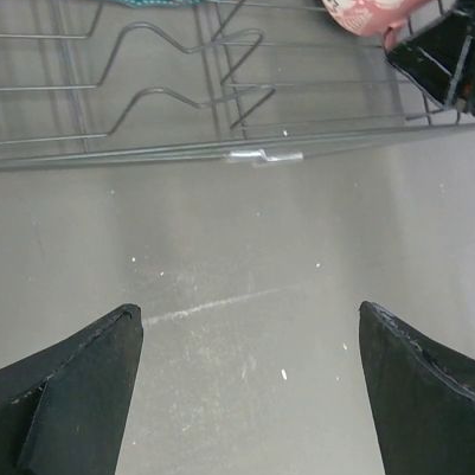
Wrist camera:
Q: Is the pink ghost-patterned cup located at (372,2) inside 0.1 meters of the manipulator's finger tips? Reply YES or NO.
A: NO
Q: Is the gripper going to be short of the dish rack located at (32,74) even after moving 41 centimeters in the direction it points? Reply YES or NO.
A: NO
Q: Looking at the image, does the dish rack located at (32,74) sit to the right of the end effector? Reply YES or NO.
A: NO
